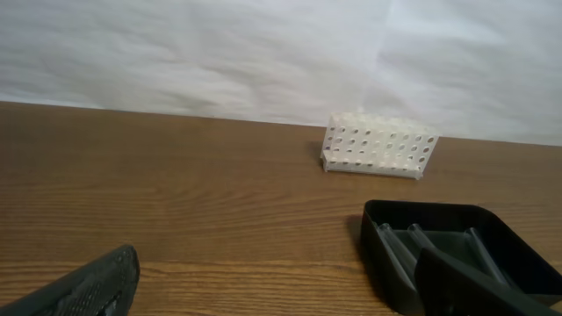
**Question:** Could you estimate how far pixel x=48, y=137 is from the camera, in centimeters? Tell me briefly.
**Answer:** In this image, the depth of pixel x=48, y=137 is roughly 46.5 cm.

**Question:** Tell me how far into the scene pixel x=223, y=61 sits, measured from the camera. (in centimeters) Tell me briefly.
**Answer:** The distance between the lens and pixel x=223, y=61 is 56.3 cm.

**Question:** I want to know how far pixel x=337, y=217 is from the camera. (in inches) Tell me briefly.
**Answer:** The depth of pixel x=337, y=217 is 15.4 in.

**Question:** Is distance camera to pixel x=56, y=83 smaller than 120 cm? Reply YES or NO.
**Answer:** YES.

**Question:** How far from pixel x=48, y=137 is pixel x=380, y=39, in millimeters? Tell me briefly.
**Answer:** Taking depth into account, pixel x=380, y=39 and pixel x=48, y=137 are 631 mm apart.

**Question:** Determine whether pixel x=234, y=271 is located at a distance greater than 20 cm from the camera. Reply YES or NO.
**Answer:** YES.

